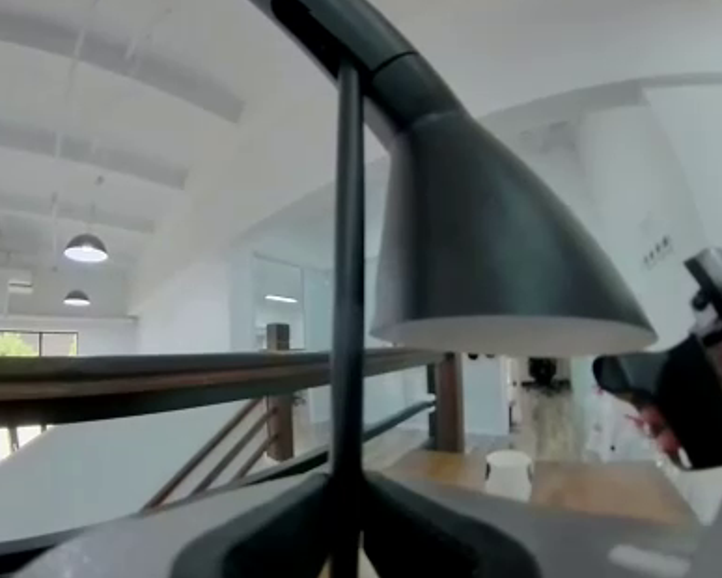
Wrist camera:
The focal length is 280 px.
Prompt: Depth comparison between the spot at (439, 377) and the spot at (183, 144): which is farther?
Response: the spot at (183, 144)

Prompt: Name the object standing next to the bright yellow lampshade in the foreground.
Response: The lampshade is dark grey, not yellow.

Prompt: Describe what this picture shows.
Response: A dark desk lamp with a cone-shaped shade stands close to the camera in a bright white interior, with wooden railings behind it, pendant lights hanging at the left and part of a dark device at the right edge.

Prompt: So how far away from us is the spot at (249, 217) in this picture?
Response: approximately 2.6 m

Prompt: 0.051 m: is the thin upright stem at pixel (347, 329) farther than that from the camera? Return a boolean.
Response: true

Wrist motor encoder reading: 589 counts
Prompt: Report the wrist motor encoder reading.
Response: The wrist motor encoder reads 589 counts.

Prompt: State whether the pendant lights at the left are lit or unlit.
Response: They look lit.

